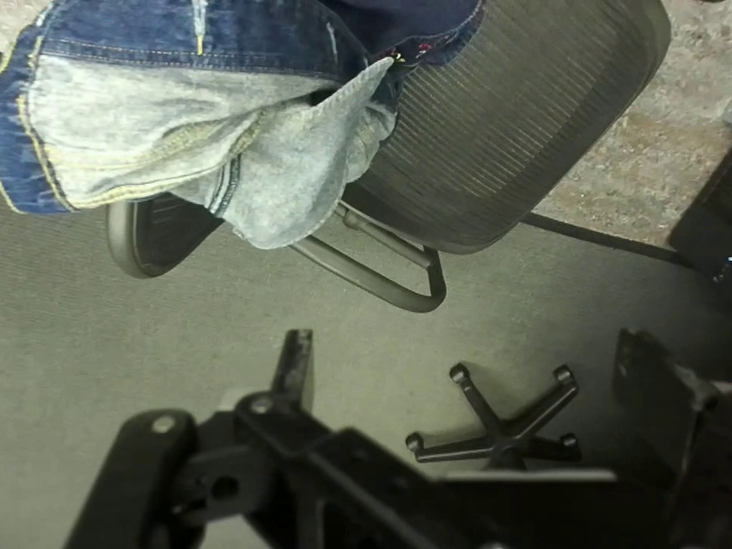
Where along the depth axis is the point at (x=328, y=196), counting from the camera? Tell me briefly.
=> Somewhere near 0.49 meters.
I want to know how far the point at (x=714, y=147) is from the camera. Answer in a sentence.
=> Its depth is about 1.41 meters.
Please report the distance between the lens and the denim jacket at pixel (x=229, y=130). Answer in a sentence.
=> I'd estimate 0.35 meters.
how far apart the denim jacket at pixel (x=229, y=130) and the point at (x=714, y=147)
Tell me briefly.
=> Around 1.45 meters, point to point.
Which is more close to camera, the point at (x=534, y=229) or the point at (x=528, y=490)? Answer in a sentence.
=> The point at (x=528, y=490) is closest.
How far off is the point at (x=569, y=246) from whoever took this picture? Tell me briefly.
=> 1.60 meters, roughly.
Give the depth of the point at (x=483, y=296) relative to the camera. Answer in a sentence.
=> I'd estimate 1.70 meters.
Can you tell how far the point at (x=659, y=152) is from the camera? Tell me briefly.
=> 1.41 meters.
